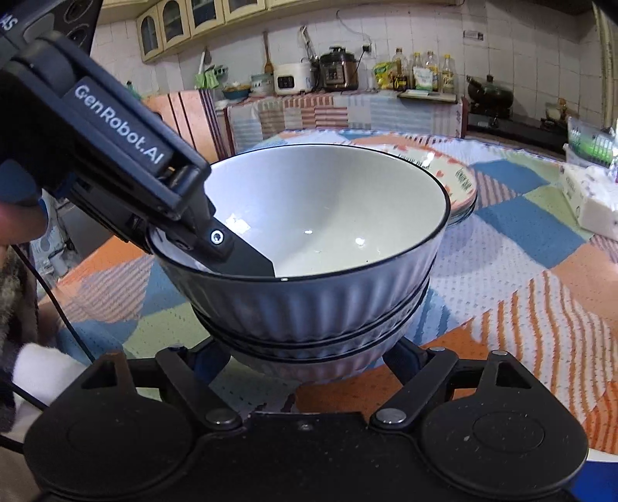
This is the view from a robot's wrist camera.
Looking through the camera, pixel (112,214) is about 125 mm away.
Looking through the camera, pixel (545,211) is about 280 mm away.
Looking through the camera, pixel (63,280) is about 312 mm away.
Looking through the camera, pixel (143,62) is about 1733 mm away.
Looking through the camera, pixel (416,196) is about 119 mm away.
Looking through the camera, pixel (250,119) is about 1535 mm away.
